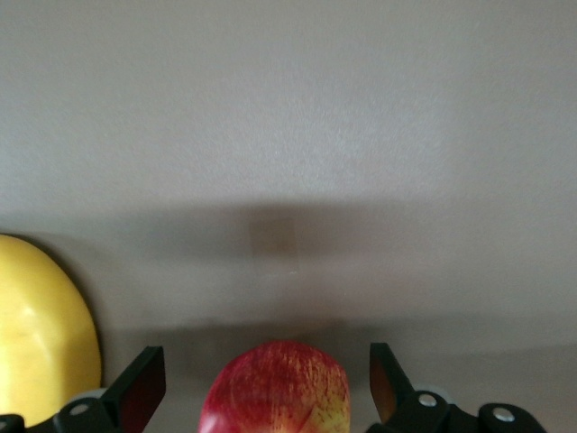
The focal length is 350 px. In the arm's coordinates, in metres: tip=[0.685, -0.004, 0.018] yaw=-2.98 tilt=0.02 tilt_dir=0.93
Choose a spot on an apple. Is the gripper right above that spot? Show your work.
Apple: at (275, 391)
Spot straight below the gripper: (269, 349)
Gap right in the image ~ 0.005 m
Gap up in the image ~ -0.009 m
Image right, in the arm's axes = (cos(yaw), sin(yaw)) = (cos(-2.98), sin(-2.98)) = (-0.987, -0.161)
Image up, in the arm's axes = (-sin(yaw), cos(yaw)) = (0.161, -0.987)
Move = gap right * image right + gap up * image up = 0.005 * (-0.987, -0.161) + (-0.009) * (0.161, -0.987) = (-0.006, 0.008) m
Goal = tip + move = (0.685, -0.004) + (-0.006, 0.008) = (0.679, 0.004) m
Distance to move = sqrt((-0.006)**2 + 0.008**2) = 0.010 m
Lined up (within 0.02 m)? 0.010 < 0.02, so yes
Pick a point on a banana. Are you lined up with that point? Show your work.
Banana: at (41, 346)
Spot straight below the gripper: (269, 349)
Gap right in the image ~ -0.107 m
Gap up in the image ~ 0.005 m
Image right, in the arm's axes = (cos(yaw), sin(yaw)) = (cos(-2.98), sin(-2.98)) = (-0.987, -0.161)
Image up, in the arm's axes = (-sin(yaw), cos(yaw)) = (0.161, -0.987)
Move = gap right * image right + gap up * image up = -0.107 * (-0.987, -0.161) + 0.005 * (0.161, -0.987) = (0.106, 0.012) m
Goal = tip + move = (0.685, -0.004) + (0.106, 0.012) = (0.791, 0.008) m
Distance to move = sqrt(0.106**2 + 0.012**2) = 0.107 m
Lined up (within 0.02 m)? 0.107 >= 0.02, so no
